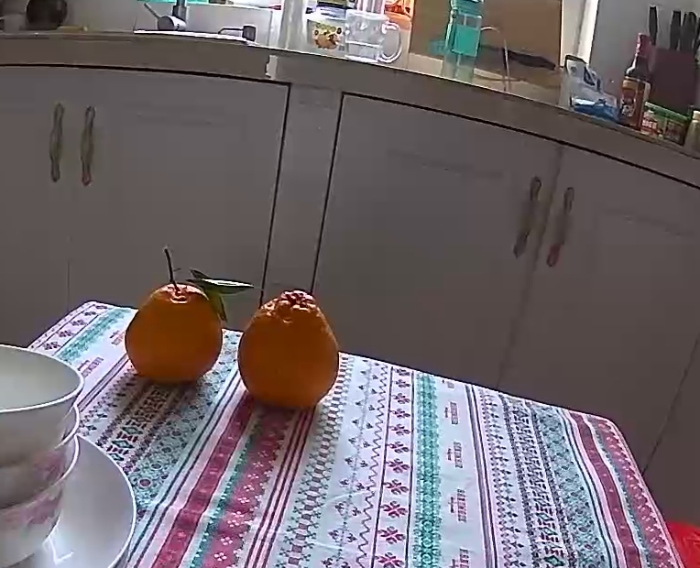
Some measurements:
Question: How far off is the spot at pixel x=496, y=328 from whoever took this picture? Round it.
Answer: 124 cm.

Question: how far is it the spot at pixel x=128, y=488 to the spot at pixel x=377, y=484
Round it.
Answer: 20 cm.

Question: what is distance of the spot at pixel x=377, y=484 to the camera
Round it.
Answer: 47 cm.

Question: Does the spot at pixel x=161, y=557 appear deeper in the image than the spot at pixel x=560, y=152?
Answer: No.

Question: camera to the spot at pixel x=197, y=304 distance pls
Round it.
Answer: 53 cm.

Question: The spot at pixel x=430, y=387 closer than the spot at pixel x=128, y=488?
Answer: No.

